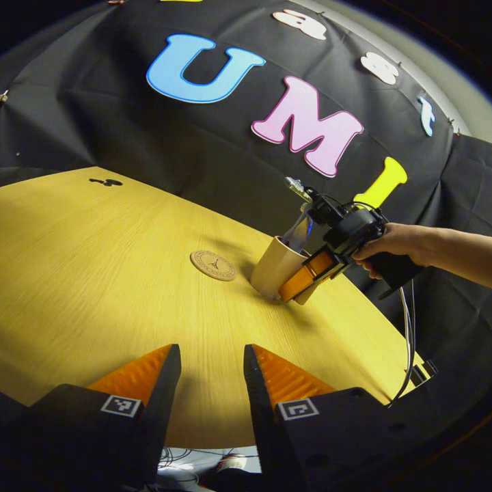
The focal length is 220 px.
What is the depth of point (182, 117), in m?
0.54
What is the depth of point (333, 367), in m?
0.25
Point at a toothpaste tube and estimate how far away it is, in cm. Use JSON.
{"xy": [298, 232], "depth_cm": 38.3}
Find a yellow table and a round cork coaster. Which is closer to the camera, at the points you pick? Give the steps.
Yellow table: at (55, 287), depth ~ 17.5 cm
Round cork coaster: at (213, 264), depth ~ 39.1 cm
Comparison: 17.5 < 39.1
Closer: yellow table
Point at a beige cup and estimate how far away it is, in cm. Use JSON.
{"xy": [274, 268], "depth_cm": 36.7}
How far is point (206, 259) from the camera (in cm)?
40.1
